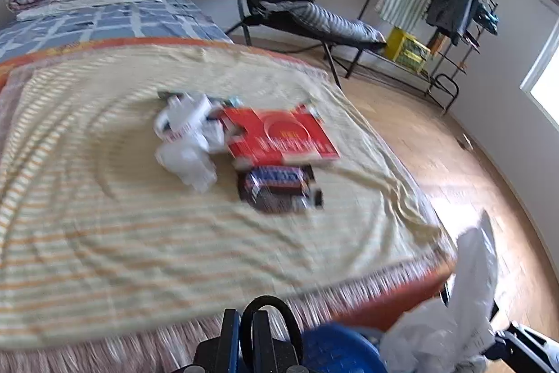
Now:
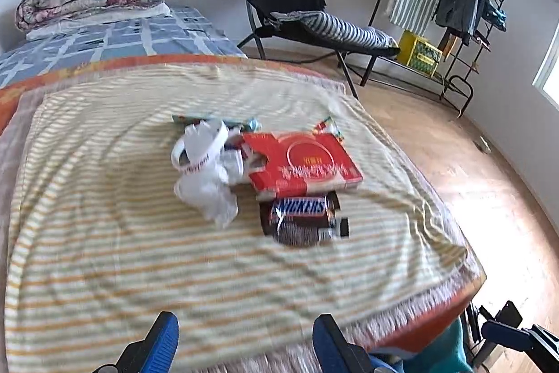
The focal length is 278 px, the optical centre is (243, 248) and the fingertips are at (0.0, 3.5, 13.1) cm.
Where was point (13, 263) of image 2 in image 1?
out of view
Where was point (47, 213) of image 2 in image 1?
[32, 178]
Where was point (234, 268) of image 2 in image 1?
[210, 230]
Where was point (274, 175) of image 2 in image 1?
[252, 146]
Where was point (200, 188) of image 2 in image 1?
[180, 155]
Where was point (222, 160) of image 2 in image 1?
[202, 130]
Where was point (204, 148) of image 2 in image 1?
[186, 117]
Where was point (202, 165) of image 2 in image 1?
[184, 134]
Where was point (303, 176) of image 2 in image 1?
[280, 148]
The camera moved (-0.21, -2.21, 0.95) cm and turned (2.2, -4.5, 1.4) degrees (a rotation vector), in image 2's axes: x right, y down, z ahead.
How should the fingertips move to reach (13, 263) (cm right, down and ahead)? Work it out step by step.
In image 1: out of view, so can't triangulate
Depth by eye: about 17.8 cm
Right of the camera: about -19.7 cm
Down from the camera: about 1.3 cm
Offset = (right, down, depth) - fingertips = (-19.7, 1.3, 17.8) - (0.0, 3.5, 13.1) = (-19.7, -2.2, 4.7) cm
Would the fingertips close on that exact spot? no
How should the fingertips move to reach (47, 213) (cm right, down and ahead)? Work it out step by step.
In image 1: (32, 178)
Lens distortion: too large to triangulate
Depth by eye: about 21.6 cm
Right of the camera: about -18.8 cm
Down from the camera: about -3.3 cm
Offset = (right, down, depth) - fingertips = (-18.8, -3.3, 21.6) - (0.0, 3.5, 13.1) = (-18.8, -6.8, 8.5) cm
Would the fingertips close on that exact spot? no
